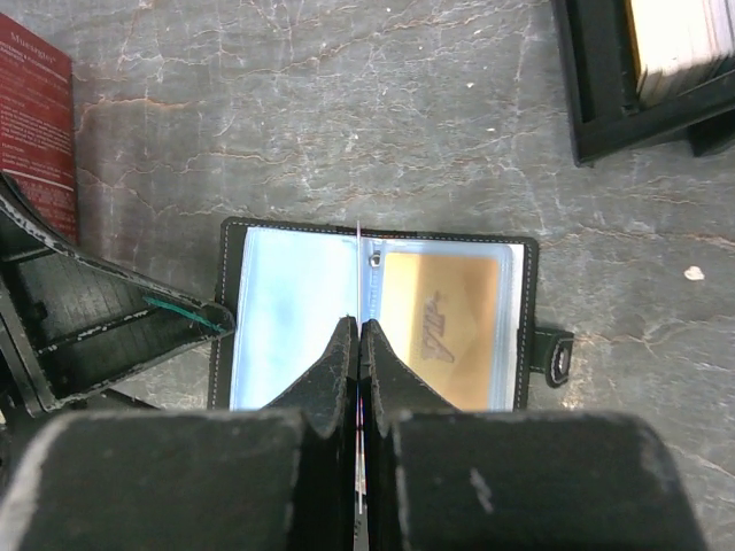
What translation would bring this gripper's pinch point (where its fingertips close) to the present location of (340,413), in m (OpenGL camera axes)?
(-0.002, -0.006, 0.073)

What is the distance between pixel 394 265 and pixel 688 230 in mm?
132

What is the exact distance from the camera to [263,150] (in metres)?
0.26

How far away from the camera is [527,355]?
210 mm

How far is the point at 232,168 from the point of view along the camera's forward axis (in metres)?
0.26

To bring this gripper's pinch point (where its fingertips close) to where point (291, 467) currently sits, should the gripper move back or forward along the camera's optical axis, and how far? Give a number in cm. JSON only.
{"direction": "back", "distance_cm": 11.6}

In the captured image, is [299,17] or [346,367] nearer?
[346,367]

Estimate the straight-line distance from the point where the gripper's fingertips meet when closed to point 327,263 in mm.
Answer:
84

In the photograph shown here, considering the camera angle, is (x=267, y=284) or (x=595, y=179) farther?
(x=267, y=284)

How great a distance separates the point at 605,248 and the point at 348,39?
0.17m

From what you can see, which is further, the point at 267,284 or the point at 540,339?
the point at 267,284

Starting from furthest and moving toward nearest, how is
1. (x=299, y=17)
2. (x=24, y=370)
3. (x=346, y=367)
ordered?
(x=299, y=17)
(x=24, y=370)
(x=346, y=367)

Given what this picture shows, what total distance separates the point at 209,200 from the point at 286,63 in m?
0.09

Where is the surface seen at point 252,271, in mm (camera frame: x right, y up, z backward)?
(-60, 3, -239)

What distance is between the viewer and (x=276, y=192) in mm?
255

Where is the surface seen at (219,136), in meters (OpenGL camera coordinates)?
(-0.086, 0.084, -0.266)

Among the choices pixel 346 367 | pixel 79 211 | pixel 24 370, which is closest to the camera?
pixel 346 367

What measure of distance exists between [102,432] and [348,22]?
26.2 cm

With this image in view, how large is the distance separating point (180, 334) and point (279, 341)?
48 millimetres

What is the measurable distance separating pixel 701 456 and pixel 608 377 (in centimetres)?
4.9

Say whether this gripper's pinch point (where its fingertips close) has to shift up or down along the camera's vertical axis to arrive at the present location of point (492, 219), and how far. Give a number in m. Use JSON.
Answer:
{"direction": "up", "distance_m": 0.046}

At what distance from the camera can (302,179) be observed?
250 millimetres

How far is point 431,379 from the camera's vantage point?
0.21 metres

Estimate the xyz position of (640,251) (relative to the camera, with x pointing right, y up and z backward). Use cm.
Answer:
(12.5, 1.1, -20.3)

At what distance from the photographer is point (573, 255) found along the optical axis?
0.21 metres

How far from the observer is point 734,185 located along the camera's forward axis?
19.4cm

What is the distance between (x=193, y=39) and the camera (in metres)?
0.27
